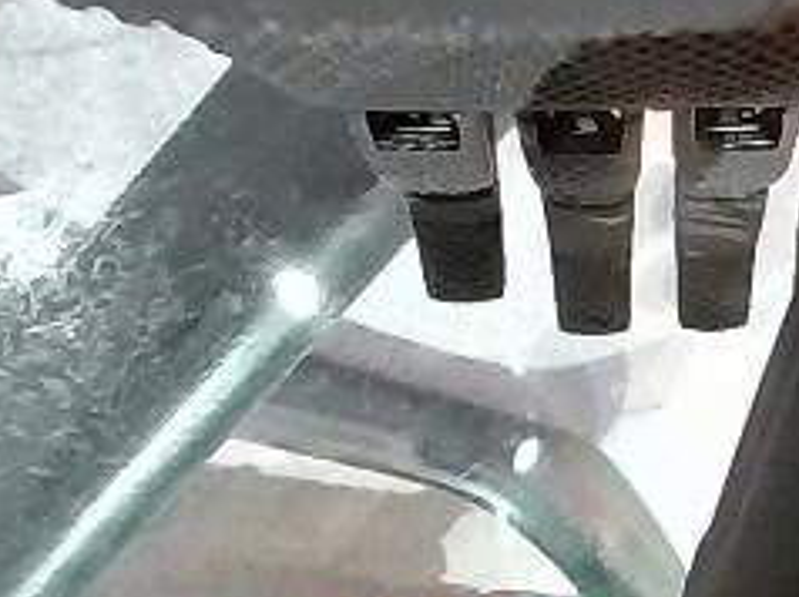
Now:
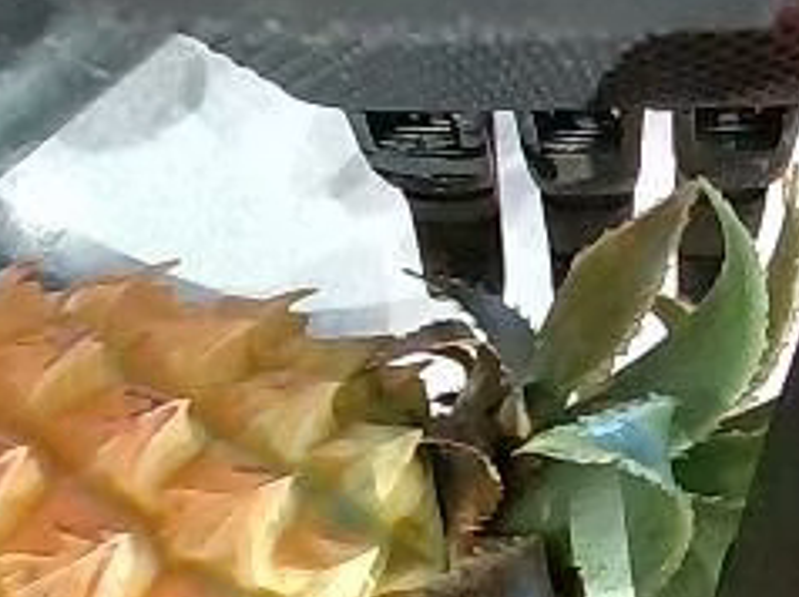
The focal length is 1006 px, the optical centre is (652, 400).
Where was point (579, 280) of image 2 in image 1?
moved
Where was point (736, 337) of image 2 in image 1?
out of view
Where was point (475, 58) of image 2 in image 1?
on the gripper
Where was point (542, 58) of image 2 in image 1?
on the gripper
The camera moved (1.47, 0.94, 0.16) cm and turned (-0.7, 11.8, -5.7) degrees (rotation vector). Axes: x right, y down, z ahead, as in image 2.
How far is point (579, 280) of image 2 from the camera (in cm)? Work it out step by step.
Same point in image 1: it moved, so can't triangulate
Depth ≈ 11.4 cm
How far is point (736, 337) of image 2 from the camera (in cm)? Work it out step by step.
Same point in image 1: out of view, so can't triangulate
Depth ≈ 10.8 cm
